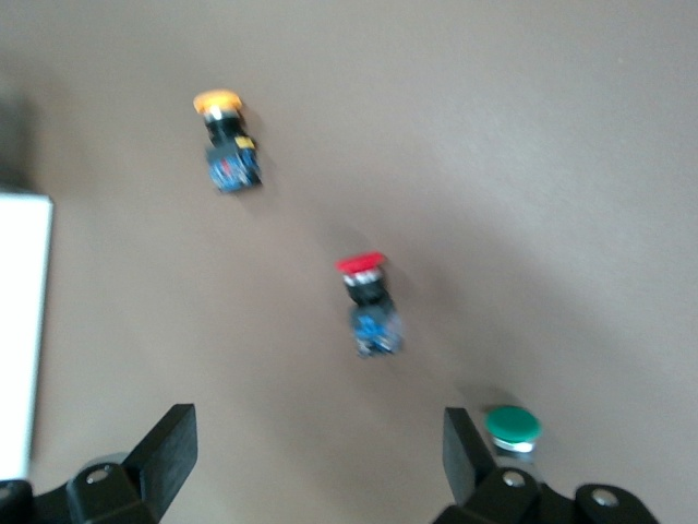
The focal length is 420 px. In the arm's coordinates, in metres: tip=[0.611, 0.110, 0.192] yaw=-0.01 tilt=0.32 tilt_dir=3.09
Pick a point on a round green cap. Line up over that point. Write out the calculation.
Round green cap: at (513, 425)
Going straight down, the gripper lands at: (412, 311)
Offset right in the picture ≈ 0.080 m
Offset up in the picture ≈ -0.079 m
Picture right, in the arm's axes = (cos(yaw), sin(yaw)) = (cos(-0.01), sin(-0.01)) = (1.000, -0.010)
Picture up, in the arm's axes = (-sin(yaw), cos(yaw)) = (0.010, 1.000)
Move = offset right × picture right + offset up × picture up = 0.080 × (1.000, -0.010) + (-0.079) × (0.010, 1.000) = (0.079, -0.080) m
New position = tip + move = (0.611, 0.110) + (0.079, -0.080) = (0.690, 0.030) m
Length of the move = √(0.079² + (-0.080)²) = 0.112 m
Lined up before the move (within 0.02 m)? 0.112 ≥ 0.02, so no
